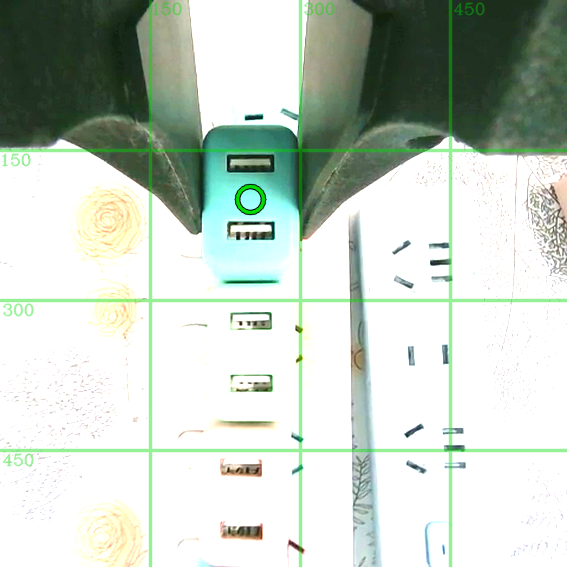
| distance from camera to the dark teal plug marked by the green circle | 124 mm. |
